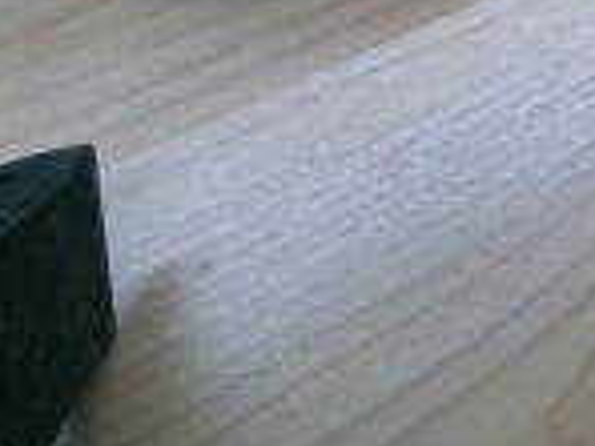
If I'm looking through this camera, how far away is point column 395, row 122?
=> 111 millimeters
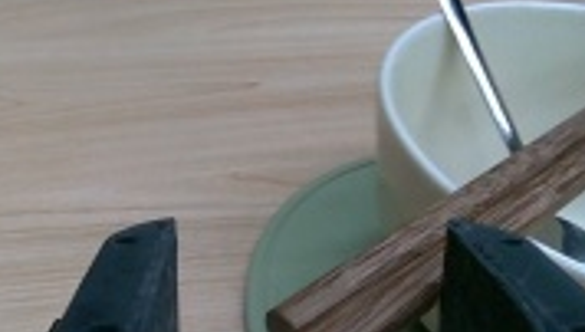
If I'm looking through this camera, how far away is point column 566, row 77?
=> 218 millimeters
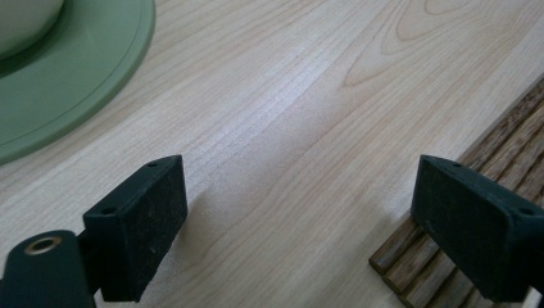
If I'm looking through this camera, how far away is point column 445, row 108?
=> 129 millimeters
